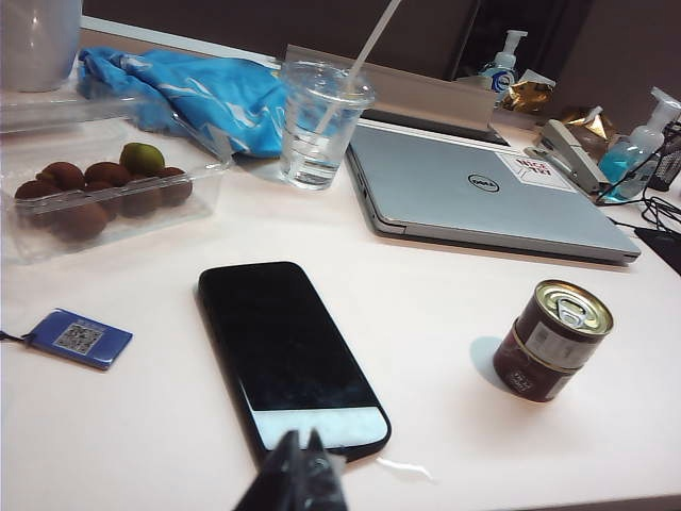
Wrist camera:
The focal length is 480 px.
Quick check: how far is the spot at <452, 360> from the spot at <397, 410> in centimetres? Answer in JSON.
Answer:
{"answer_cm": 7.2}
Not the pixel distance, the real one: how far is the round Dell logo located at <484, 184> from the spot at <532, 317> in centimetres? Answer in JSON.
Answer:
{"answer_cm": 29.0}
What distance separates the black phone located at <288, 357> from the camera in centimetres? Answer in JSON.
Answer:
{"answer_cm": 31.2}
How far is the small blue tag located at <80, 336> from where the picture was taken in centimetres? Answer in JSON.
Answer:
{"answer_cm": 28.9}
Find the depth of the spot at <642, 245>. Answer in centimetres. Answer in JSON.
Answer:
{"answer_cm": 63.3}
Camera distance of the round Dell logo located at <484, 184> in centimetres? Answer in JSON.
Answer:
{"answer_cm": 59.1}
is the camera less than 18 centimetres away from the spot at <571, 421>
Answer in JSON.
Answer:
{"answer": false}
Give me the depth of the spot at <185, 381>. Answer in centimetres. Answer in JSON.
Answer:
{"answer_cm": 28.9}
